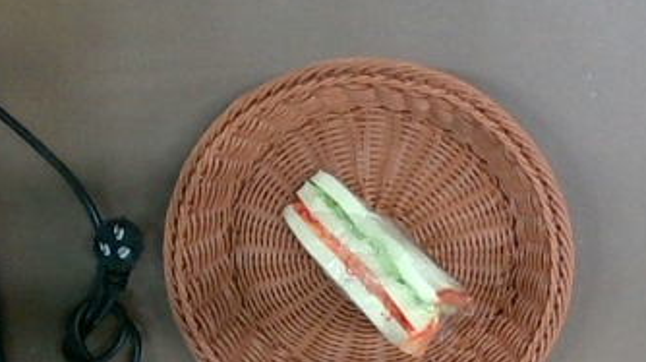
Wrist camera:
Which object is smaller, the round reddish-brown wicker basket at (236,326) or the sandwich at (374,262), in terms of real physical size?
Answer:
The sandwich
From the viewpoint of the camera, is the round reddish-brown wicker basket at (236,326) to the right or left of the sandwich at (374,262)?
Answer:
Left
